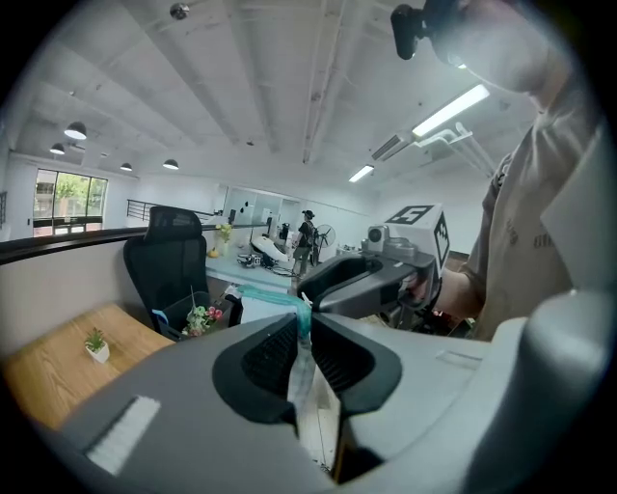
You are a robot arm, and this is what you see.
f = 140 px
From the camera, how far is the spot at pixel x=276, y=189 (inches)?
The spot at pixel x=276, y=189 sits about 191.4 inches away.
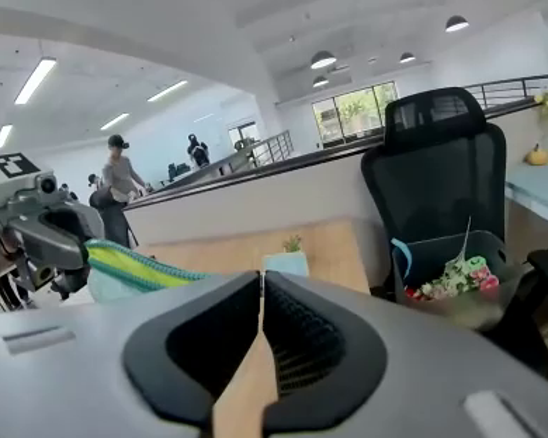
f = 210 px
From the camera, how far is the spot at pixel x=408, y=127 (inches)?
The spot at pixel x=408, y=127 sits about 22.9 inches away.
